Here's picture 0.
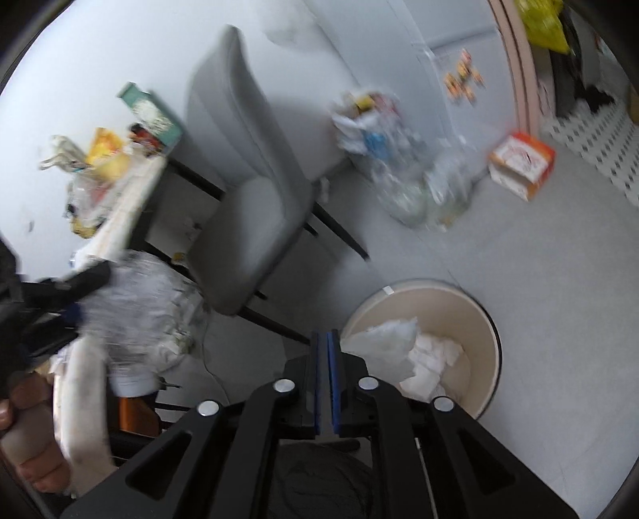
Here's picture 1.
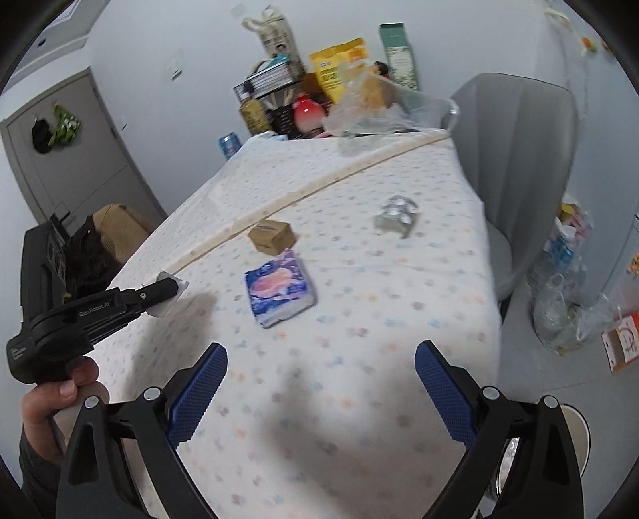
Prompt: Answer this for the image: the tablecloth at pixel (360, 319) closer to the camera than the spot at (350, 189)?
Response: yes

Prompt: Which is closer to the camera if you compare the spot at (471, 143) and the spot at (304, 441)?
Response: Closer: the spot at (304, 441)

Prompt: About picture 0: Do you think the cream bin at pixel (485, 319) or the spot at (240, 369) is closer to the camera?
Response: The cream bin at pixel (485, 319) is the nearer one.

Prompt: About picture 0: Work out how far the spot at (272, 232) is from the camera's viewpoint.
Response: I'd estimate 56.5 centimetres.

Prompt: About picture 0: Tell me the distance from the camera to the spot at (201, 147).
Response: The depth is 70.4 centimetres.

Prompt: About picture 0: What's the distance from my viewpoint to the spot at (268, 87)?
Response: Roughly 79.8 centimetres from the viewpoint.

